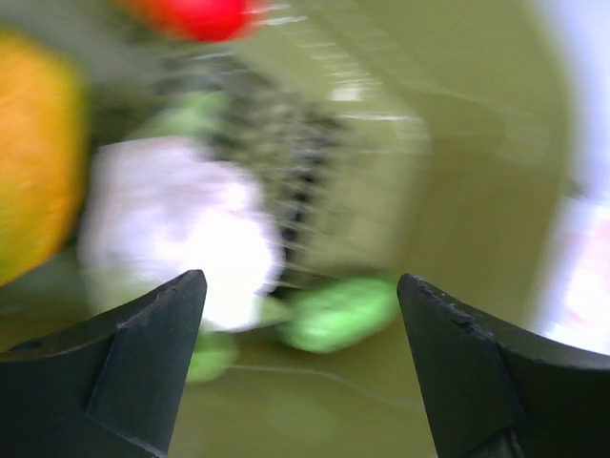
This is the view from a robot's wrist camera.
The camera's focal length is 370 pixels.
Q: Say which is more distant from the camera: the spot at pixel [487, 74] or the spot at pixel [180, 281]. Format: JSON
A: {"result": "spot at pixel [487, 74]"}
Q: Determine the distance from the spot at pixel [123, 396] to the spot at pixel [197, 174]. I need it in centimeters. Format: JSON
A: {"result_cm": 12.8}
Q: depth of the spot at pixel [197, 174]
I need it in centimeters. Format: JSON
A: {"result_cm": 19.2}
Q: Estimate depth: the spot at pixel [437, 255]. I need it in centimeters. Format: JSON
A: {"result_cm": 34.9}
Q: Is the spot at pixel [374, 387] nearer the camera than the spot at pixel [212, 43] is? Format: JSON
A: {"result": false}
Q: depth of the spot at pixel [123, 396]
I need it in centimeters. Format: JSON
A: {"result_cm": 8.4}
